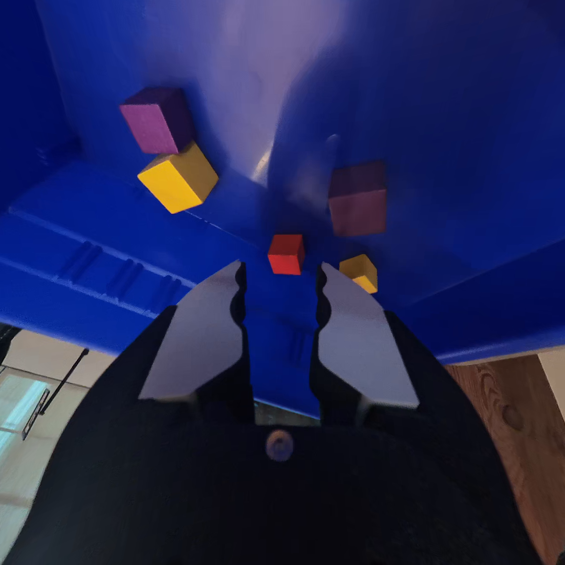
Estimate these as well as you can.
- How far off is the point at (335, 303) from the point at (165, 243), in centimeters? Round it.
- ~12cm
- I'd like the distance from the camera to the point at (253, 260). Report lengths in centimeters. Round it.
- ~18cm
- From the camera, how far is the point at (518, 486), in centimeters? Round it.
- ~28cm
